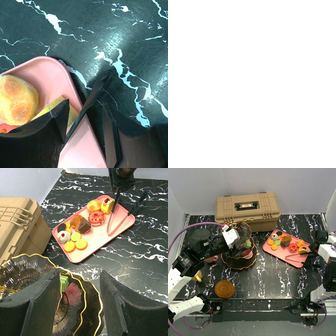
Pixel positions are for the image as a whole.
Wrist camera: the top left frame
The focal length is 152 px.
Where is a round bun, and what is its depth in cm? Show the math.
Pixel: (12, 99)
Opposite edges: (1, 120), (22, 79)
Size in the image = √((22 − 1)² + (120 − 79)²) = 46 px
Actual size ≈ 5.8 cm
Distance = focal length × actual size ÷ size in the image = 152 × 5.8 ÷ 46 = 19.2 cm
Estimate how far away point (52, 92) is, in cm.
19.9
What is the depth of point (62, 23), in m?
0.18
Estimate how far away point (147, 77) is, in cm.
17.5
